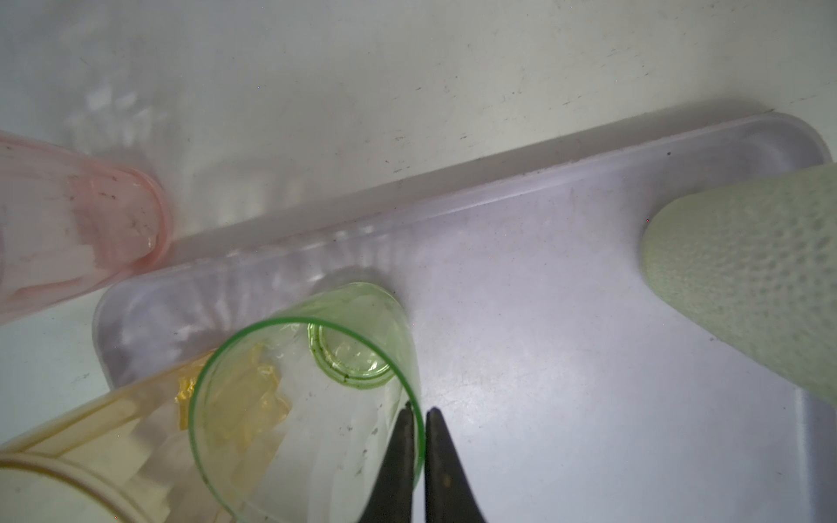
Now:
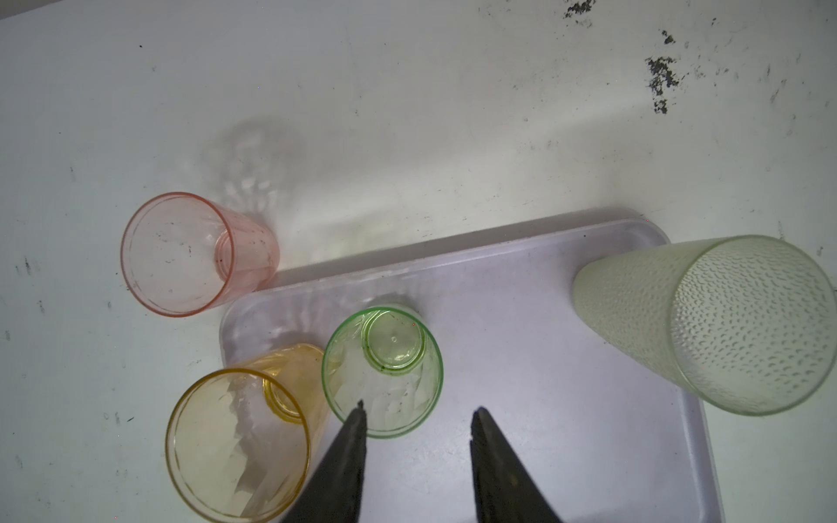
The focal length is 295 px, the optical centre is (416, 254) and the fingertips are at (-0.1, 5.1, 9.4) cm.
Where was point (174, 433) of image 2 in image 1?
out of view
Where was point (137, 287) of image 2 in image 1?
out of view
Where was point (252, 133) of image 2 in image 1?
[90, 11]
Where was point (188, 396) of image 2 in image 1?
out of view
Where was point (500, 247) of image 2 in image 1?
[524, 182]
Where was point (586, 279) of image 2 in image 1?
[665, 228]
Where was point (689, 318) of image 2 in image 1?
out of view
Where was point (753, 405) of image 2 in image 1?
out of view
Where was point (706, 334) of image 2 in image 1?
out of view
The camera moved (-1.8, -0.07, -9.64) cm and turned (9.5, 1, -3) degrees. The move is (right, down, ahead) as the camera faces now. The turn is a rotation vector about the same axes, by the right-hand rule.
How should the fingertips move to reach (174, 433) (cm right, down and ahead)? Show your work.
In image 1: out of view, so can't triangulate
Estimated depth ≈ 16.9 cm
Right of the camera ≈ -13.9 cm
Down from the camera ≈ 9.6 cm
From the fingertips = (right, down, depth) − fingertips = (-13.9, 9.6, 16.9) − (-0.1, 5.1, 9.4) = (-13.8, 4.5, 7.5) cm
Would closing now pinch that exact spot? no
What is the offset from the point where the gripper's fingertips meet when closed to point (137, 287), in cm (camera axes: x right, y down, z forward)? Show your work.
In image 1: out of view, so can't triangulate
Estimated depth ≈ 18.7 cm
Right of the camera = (x − centre x) × depth / focal length = (137 − 416) × 18.7 / 295 = -17.7 cm
Down from the camera = (y − centre y) × depth / focal length = (287 − 254) × 18.7 / 295 = 2.1 cm
From the fingertips = (right, down, depth) − fingertips = (-17.7, 2.1, 18.7) − (-0.1, 5.1, 9.4) = (-17.6, -3.0, 9.3) cm
Would closing now pinch that exact spot? no
